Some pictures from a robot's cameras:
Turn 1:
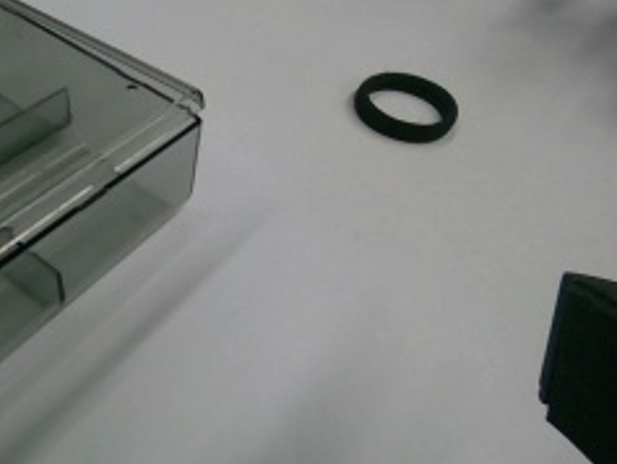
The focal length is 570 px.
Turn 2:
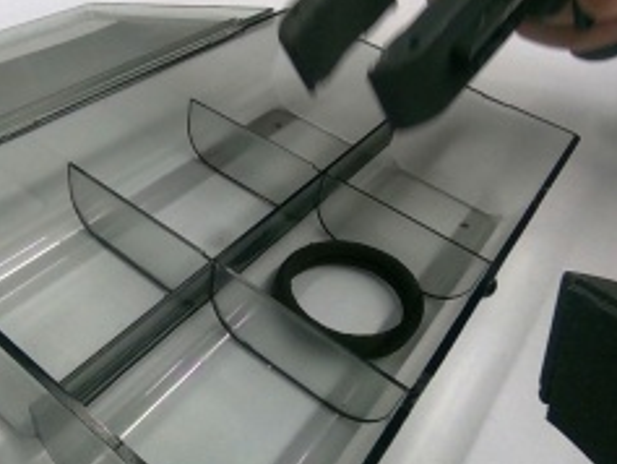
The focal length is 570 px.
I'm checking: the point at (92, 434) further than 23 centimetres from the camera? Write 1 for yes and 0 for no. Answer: 0
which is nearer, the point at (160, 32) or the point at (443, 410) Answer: The point at (443, 410)
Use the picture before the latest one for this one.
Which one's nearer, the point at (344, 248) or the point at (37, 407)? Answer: The point at (37, 407)
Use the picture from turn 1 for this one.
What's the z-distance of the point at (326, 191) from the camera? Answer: 23.3 centimetres
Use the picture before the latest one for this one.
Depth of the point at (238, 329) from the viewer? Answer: 17.9 centimetres
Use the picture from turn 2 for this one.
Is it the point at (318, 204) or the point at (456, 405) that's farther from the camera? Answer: The point at (318, 204)
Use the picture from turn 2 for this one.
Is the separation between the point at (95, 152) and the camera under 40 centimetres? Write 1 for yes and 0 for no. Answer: 1
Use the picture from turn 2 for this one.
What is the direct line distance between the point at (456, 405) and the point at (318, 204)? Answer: 7.9 centimetres
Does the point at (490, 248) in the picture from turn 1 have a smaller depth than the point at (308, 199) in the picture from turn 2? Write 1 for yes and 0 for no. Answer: 0
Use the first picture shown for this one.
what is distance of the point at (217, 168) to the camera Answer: 22.7 centimetres
